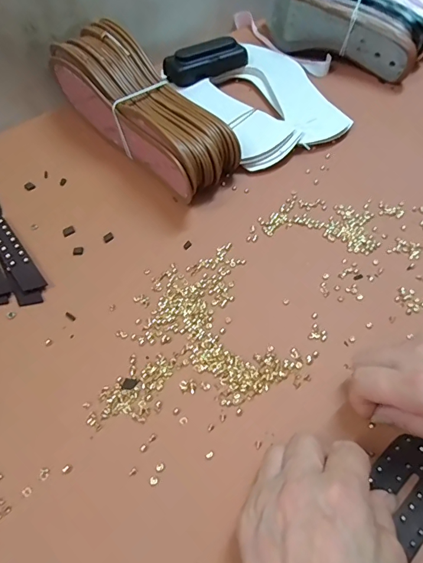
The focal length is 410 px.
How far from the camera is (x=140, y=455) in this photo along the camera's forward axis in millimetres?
273

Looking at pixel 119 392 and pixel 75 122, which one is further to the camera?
pixel 75 122

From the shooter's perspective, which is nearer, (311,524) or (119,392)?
(311,524)

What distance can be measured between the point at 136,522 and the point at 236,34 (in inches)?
25.66

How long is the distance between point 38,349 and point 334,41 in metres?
0.518

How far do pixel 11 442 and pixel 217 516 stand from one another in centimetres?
14.7

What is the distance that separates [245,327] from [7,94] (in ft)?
1.267

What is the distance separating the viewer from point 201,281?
35.7cm

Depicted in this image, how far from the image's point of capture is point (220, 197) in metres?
0.418

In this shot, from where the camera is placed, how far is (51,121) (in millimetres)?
490

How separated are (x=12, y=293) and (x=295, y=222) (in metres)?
0.264

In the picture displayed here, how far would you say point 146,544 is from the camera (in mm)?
244

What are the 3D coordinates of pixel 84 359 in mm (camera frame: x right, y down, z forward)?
(-99, 61, 316)

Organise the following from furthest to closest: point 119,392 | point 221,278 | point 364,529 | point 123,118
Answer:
1. point 123,118
2. point 221,278
3. point 119,392
4. point 364,529

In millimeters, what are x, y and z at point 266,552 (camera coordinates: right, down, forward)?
(27, 135, 203)

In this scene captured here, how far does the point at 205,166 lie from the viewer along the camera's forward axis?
38.9 centimetres

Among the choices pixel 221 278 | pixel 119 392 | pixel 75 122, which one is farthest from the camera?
pixel 75 122

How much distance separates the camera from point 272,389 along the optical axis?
300 millimetres

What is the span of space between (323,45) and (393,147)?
0.195m

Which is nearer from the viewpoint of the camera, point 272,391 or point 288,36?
point 272,391

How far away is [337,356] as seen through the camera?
314mm

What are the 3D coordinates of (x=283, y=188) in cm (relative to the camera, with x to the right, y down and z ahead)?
(7.5, -9.7, 42.3)

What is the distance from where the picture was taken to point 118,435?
281 mm
